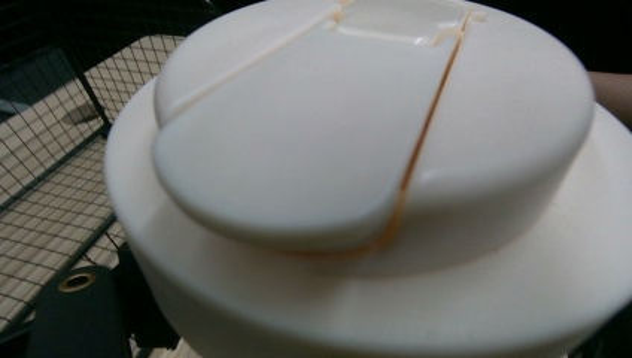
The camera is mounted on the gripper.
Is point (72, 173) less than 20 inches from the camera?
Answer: yep
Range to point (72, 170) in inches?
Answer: 13.0
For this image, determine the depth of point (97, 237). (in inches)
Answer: 10.6
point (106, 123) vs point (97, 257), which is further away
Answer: point (106, 123)
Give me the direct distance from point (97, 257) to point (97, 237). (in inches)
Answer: 0.7
